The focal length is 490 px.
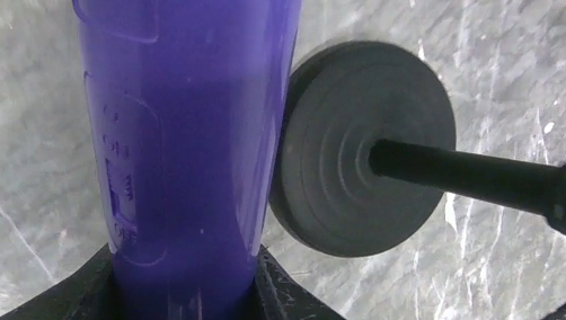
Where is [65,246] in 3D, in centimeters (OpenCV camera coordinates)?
(-9.4, 3.7, 19.8)

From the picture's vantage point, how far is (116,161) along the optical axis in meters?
0.079

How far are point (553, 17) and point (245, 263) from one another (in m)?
0.293

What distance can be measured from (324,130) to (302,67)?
0.032 metres

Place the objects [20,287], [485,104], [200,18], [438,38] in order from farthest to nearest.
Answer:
[485,104] → [438,38] → [20,287] → [200,18]

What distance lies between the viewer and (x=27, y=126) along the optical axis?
0.184m

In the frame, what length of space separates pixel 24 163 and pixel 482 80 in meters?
0.248

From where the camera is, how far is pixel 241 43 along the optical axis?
0.065 metres

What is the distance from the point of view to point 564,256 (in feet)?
1.187

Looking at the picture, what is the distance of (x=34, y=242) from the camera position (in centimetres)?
19.1

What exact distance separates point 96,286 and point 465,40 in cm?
25.2

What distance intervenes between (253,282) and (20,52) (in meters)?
0.137

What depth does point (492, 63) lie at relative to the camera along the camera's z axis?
299 mm

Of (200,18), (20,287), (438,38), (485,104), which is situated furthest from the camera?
(485,104)

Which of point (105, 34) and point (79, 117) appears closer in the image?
point (105, 34)

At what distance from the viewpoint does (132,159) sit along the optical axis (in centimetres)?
7.7

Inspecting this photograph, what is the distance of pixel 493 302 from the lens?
33.5 cm

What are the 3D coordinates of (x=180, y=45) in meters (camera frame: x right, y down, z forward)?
(-0.014, -0.015, 0.064)

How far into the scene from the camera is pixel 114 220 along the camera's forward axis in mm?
90

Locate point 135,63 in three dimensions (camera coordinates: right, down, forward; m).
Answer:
(-0.021, -0.013, 0.066)

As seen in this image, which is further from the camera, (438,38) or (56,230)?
(438,38)

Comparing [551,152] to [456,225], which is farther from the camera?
[551,152]

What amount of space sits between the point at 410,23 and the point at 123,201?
0.219 m
